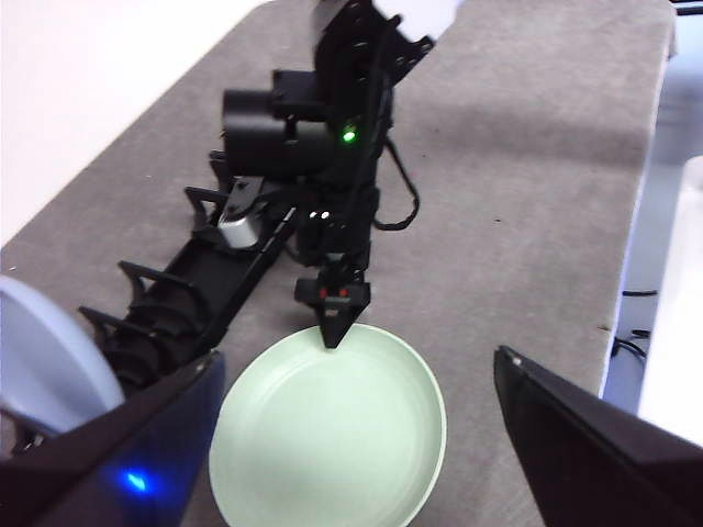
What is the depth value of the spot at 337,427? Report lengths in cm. The camera is 43.4 cm from the spot at 337,427.
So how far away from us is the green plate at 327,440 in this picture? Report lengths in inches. It's about 16.9 in away.
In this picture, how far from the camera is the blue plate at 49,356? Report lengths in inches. Approximately 17.2 in.
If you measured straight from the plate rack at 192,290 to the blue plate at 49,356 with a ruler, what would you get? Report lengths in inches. About 5.1 in, straight-line.
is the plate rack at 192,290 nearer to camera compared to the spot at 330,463 Nope.
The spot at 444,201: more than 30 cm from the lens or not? Yep.
